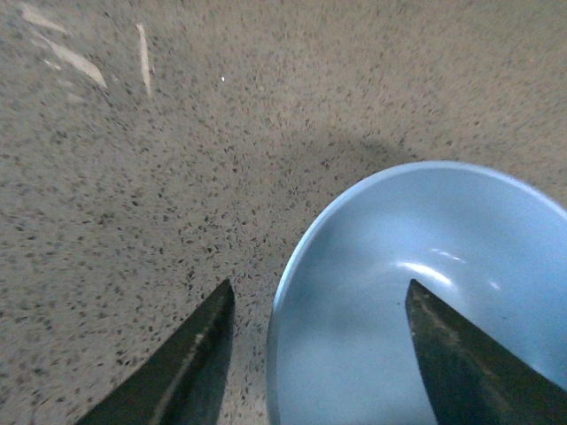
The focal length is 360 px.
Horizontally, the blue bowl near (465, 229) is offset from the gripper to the right.
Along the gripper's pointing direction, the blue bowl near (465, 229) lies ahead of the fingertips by 47 millimeters.
